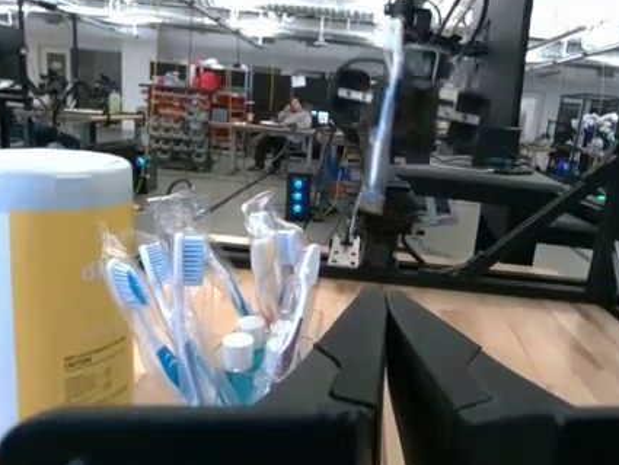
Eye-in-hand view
[request] Range to the spot at 370,296, in inches? Just the number.
[reply] 4.0
[request] the depth at the spot at 223,349, in inches? Just the number.
[reply] 14.5
[request] What's the distance to the spot at 125,209 from the camera position, in inches? Just the number.
[reply] 14.6
[request] What's the depth of the spot at 481,375 in this frame, in inches? Just the number.
[reply] 2.6
[request] Checking: how far is the spot at 488,427 from my camera right now, in inches? Just the number.
[reply] 1.9
[request] What is the distance between the spot at 312,392 and the spot at 481,375, measured point to point, in inches? Just the number.
[reply] 0.9
[request] Could you estimate how far the spot at 354,394 is from the camera, in inches? Just the number.
[reply] 2.4
[request] Tell me the distance from the camera to the spot at 312,392. Answer in inches. Just the number.
[reply] 2.4
